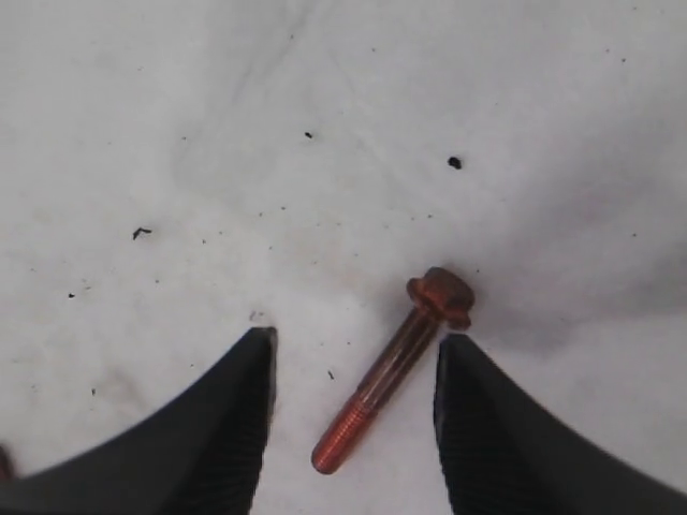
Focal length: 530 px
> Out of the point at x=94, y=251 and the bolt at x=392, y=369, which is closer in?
The bolt at x=392, y=369.
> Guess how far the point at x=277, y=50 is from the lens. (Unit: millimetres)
Around 167 millimetres.
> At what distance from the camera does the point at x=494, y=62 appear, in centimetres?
Around 14.8 centimetres.
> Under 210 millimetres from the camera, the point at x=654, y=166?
Yes.
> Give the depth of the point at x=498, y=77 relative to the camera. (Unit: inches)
Around 5.8 inches.
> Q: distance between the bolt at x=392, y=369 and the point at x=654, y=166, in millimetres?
Around 91 millimetres.
